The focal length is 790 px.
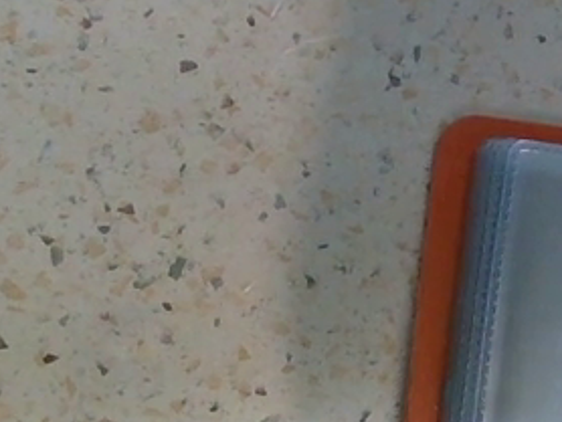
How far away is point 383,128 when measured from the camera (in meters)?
0.144

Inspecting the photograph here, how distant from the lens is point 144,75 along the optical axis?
13.8cm

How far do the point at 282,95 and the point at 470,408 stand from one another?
0.065 metres

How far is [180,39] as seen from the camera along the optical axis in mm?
138

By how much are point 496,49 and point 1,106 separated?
8.9 cm

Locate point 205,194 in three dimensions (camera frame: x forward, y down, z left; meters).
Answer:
(0.141, -0.003, 0.013)

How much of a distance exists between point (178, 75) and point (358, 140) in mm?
34

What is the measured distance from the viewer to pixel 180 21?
13.8 centimetres

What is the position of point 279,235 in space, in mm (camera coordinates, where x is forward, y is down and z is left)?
(143, 4, 0)

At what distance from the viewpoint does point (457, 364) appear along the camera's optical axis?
0.471 feet

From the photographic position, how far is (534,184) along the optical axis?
13.8 centimetres

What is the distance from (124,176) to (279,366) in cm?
4.4

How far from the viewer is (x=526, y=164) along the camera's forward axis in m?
0.138

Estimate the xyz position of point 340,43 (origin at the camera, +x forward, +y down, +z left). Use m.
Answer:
(0.142, -0.031, -0.011)

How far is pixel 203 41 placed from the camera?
5.46 inches

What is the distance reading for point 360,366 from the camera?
0.147 m

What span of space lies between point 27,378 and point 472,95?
0.093m
